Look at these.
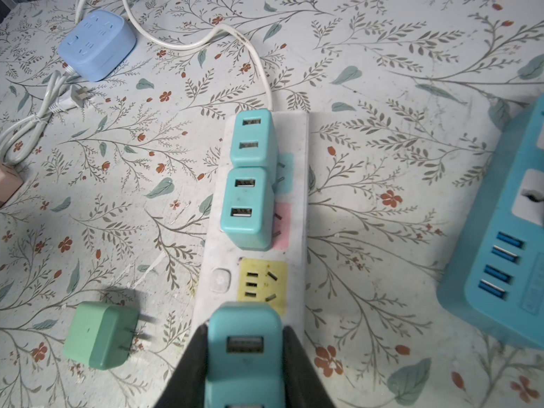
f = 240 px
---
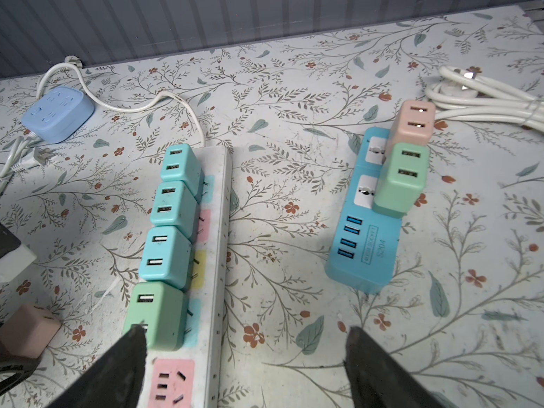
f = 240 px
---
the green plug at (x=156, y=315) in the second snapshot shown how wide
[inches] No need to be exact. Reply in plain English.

The green plug at (x=156, y=315) in the second snapshot shown: about 2 inches.

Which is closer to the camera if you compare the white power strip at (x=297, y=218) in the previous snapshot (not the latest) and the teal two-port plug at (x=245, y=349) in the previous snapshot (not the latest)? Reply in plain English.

The teal two-port plug is in front.

